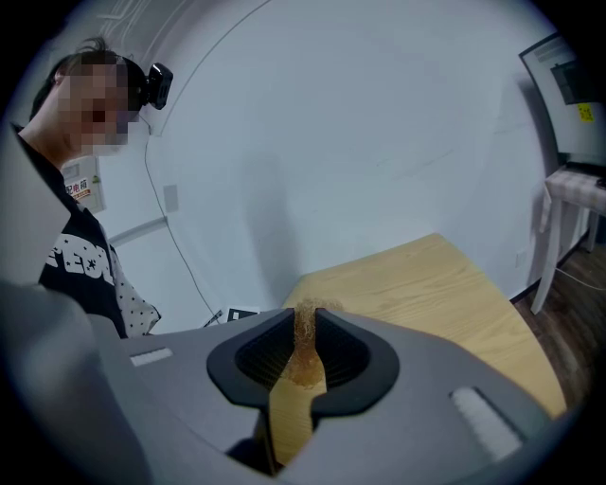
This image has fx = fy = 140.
Question: Which object lies further away from the lens, the surface at (261, 155) or the surface at (376, 284)?
Answer: surface at (261, 155)

Question: How much farther into the scene does the surface at (237, 219) lie than the surface at (365, 219) (m)?
Answer: 0.189

Question: How far is the surface at (407, 187) from me, looking through this camera (m)?
Answer: 0.415

Question: How far back from the lens is the surface at (365, 239) (m)?
Answer: 0.534

Question: Q: distance between the surface at (383, 224) and the surface at (237, 219) (m)?
Answer: 0.678

Question: Report the depth value at the surface at (383, 224). I need it in m.
Answer: 0.492

